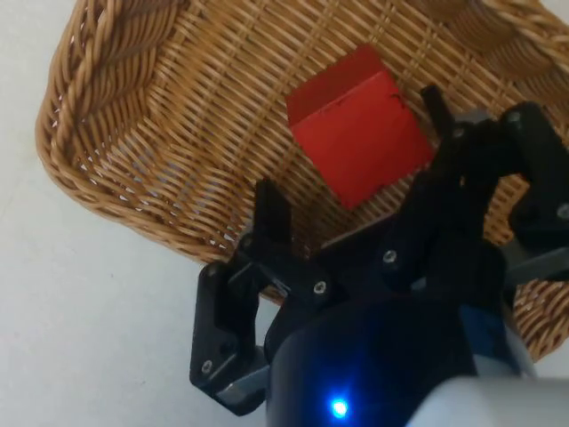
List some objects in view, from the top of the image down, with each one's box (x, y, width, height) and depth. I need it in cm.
1. brown wicker basket: [36, 0, 533, 359], 29.6 cm
2. red cube: [287, 44, 146, 164], 23.6 cm

